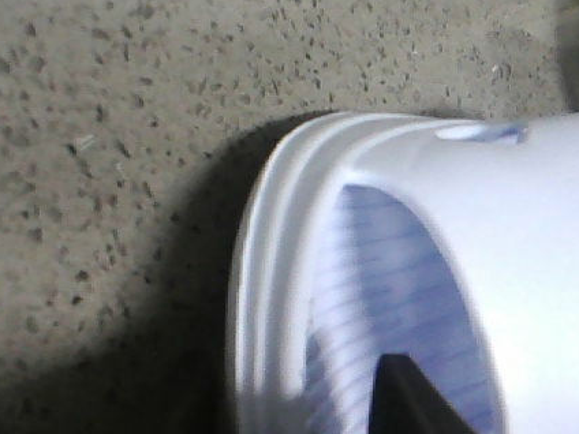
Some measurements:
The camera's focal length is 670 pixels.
Depth of the spot at (489, 254) from the viewer? 13.4 centimeters
distance from the spot at (489, 254) to the spot at (264, 414)? 5.7 centimeters
I need to know: is the spot at (478, 294) over 5 centimeters from the camera? Yes or no? Yes
Range to the spot at (206, 254)? 13.7 centimeters
what is distance of the spot at (264, 414) to the camera 10.5 centimeters
Compared with the spot at (393, 239), is the spot at (478, 56) farther from the camera? Yes or no? Yes
The spot at (335, 124) — depth? 15.0 centimeters
how far is it the spot at (206, 254) to the spot at (393, 239) 3.9 centimeters
